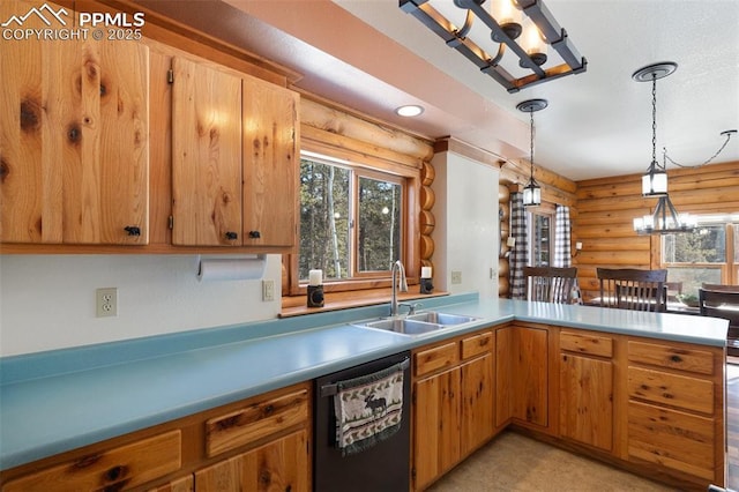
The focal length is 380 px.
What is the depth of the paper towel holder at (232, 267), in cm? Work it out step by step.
Edges: (197, 268), (265, 267)
Actual size: about 31.5 cm
Size in pixels = sqrt((265 - 197)^2 + (268 - 267)^2) = 68 px
Distance from the camera = focal length * actual size / size in pixels = 380 * 31.5 / 68 = 176.0 cm
